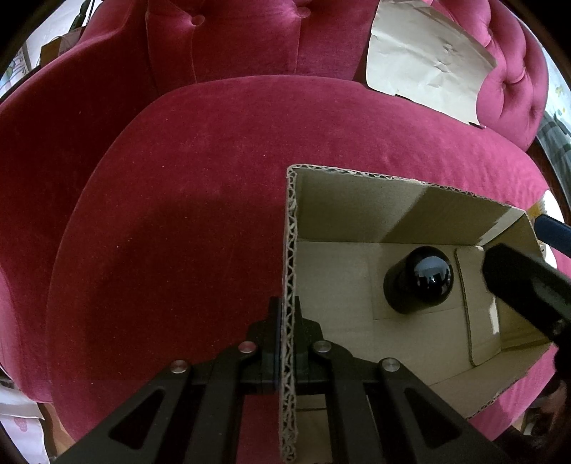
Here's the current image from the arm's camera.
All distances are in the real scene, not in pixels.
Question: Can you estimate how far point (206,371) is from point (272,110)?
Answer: The distance is about 268mm.

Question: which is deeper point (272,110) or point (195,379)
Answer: The more distant is point (272,110).

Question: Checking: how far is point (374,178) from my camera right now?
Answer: Point (374,178) sits about 93mm away.

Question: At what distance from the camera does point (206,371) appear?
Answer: Roughly 68mm.

